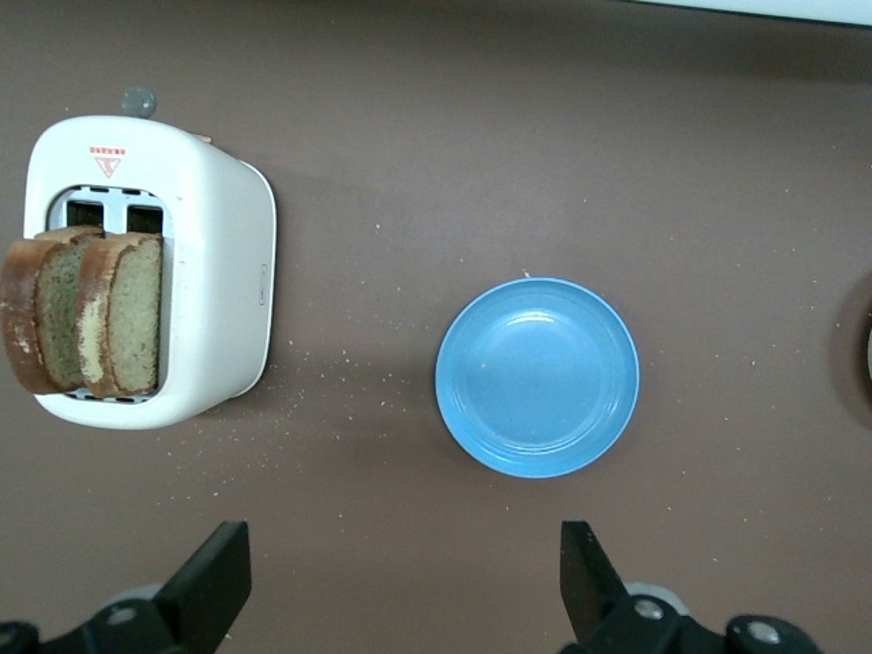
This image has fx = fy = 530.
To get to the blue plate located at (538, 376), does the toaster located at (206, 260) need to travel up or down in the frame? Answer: Down
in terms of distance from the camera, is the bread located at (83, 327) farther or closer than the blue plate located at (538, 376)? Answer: Closer
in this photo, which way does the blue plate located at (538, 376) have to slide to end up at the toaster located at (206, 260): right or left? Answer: Left
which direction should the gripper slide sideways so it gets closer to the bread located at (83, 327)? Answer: Left
